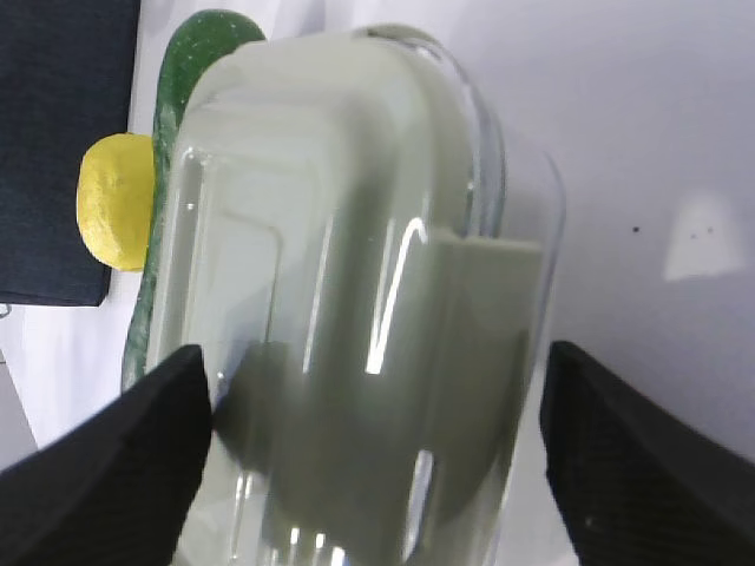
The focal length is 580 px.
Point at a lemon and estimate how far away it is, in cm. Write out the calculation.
Location: (116, 176)
Edges: (107, 264), (122, 135)
Size in pixels = sqrt((122 - 107)^2 + (264 - 135)^2) = 130 px
Actual size ≈ 6.2 cm
Distance from the camera = focal length * actual size / size in pixels = 580 * 6.2 / 130 = 27.7 cm
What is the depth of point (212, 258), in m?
0.123
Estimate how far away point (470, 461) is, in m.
0.095
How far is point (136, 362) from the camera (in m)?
0.214
